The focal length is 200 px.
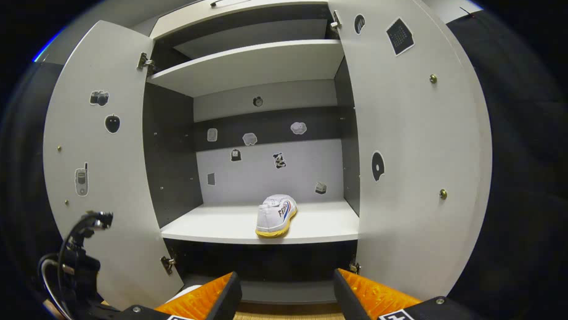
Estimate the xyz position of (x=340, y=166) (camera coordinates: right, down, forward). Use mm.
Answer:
(188, 23, 627)

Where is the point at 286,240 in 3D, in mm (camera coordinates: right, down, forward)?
(6, 187, 371)

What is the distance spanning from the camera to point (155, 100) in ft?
1.46

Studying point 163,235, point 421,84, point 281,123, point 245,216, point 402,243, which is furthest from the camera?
point 281,123

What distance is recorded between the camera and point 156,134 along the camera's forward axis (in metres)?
0.45

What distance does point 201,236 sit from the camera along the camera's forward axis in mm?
388

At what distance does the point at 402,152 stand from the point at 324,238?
26.8 centimetres

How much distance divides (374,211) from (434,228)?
0.501ft

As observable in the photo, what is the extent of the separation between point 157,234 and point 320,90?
69.0cm

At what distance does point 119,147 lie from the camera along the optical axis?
304 millimetres

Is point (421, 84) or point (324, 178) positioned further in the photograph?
point (324, 178)

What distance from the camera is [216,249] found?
63.1 cm

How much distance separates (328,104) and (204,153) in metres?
0.47

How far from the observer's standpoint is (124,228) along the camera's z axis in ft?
0.91

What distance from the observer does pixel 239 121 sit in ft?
2.15

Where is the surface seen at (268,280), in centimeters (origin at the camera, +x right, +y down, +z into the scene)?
(-4.3, 38.1, 45.4)

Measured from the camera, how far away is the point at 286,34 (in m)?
0.55

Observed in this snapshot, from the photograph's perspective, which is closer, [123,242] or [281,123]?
[123,242]

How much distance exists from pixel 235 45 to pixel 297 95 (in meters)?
0.32

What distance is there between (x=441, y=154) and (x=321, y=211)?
428mm

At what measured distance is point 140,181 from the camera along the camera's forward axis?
36.0cm

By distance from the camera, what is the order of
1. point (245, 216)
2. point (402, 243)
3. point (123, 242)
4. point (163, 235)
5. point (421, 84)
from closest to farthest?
point (421, 84), point (402, 243), point (123, 242), point (163, 235), point (245, 216)
